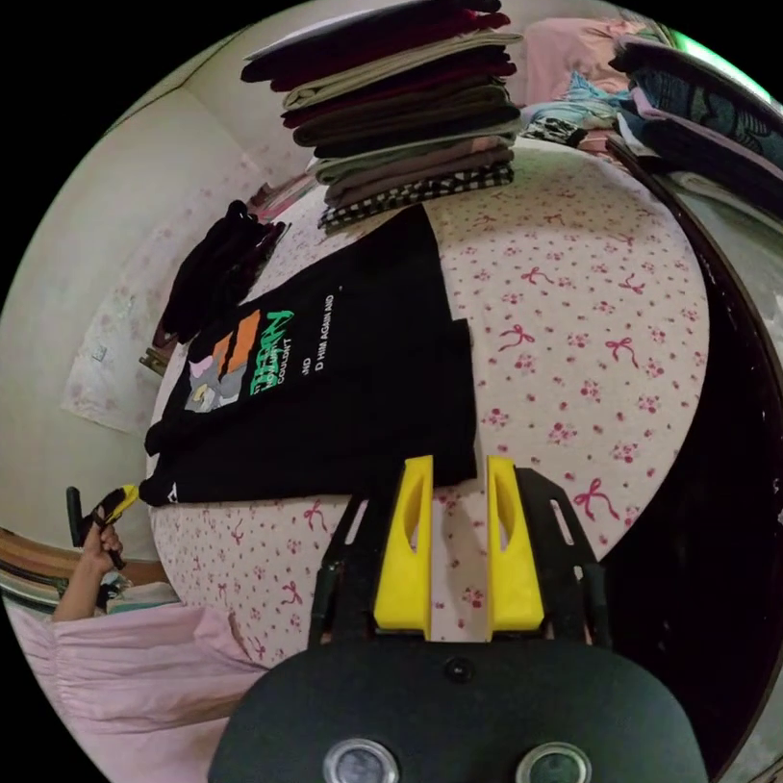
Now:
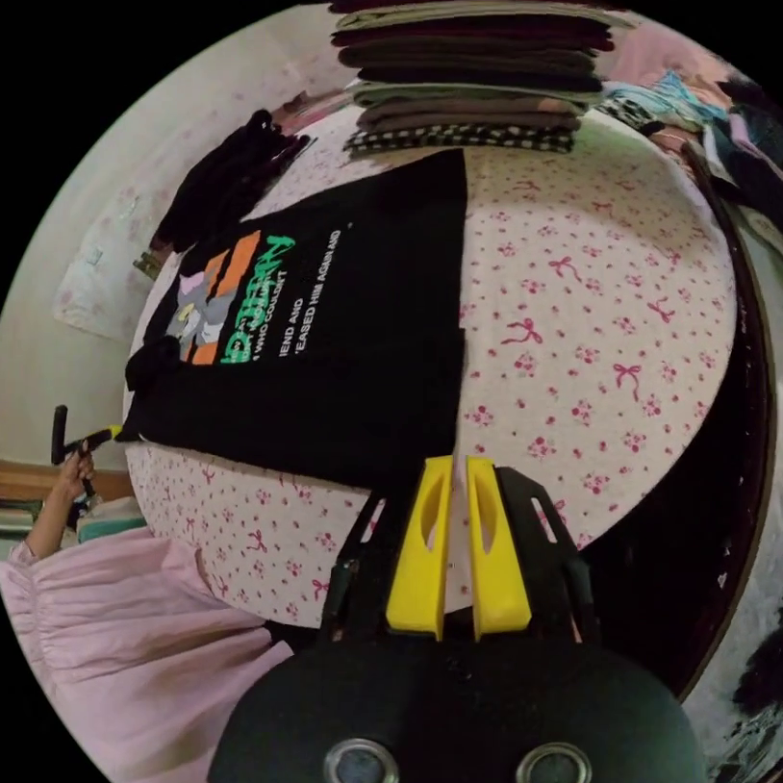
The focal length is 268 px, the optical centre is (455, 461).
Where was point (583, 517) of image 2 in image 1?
[624, 489]
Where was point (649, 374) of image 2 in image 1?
[641, 342]
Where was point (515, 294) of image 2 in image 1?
[499, 309]
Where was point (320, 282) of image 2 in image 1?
[324, 340]
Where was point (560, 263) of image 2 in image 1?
[531, 273]
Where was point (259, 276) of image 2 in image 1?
[266, 347]
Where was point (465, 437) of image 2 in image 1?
[485, 440]
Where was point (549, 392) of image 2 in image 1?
[555, 382]
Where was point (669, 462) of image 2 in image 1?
[689, 414]
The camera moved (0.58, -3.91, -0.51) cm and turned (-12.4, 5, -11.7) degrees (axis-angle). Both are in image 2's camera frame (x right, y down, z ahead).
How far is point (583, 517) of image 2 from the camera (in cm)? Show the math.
Same point in image 1: (624, 489)
Lens distortion: too large to triangulate
Depth ≈ 19.5 cm
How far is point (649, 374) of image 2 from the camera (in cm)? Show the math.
Same point in image 1: (641, 342)
Lens distortion: too large to triangulate
Depth ≈ 19.2 cm
